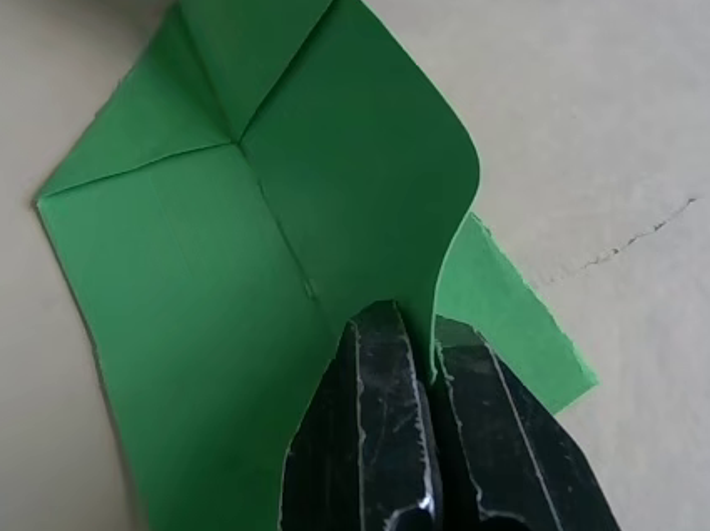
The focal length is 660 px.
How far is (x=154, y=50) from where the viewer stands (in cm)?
14.0

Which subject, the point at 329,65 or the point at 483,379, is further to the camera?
the point at 329,65

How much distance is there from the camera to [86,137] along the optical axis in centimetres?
12.9

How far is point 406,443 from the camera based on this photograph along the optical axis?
2.51 inches

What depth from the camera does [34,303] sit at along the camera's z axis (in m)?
0.111

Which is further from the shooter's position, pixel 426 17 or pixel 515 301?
pixel 426 17

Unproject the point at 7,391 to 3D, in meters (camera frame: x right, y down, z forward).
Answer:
(-0.054, 0.020, 0.102)

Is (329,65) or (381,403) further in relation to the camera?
(329,65)

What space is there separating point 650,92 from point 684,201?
0.090 feet

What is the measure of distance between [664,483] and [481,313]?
0.037 meters

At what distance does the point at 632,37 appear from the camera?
0.142 meters

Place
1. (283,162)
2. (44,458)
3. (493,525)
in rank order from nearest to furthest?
(493,525), (44,458), (283,162)

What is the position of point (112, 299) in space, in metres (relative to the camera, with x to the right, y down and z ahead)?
(-0.041, 0.006, 0.111)

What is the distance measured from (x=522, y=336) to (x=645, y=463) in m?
0.026

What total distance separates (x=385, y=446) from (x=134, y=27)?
11.8 cm

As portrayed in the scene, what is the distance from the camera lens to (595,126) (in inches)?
5.08

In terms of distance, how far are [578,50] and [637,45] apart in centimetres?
1.4

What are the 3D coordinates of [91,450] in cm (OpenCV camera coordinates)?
(-3.9, 2.7, 9.8)

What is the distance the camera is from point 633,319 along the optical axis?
0.109m

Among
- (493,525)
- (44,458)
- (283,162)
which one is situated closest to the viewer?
(493,525)

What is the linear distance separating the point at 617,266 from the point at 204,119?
8.4 centimetres

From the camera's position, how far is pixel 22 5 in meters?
0.142

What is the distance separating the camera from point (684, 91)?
0.136 m
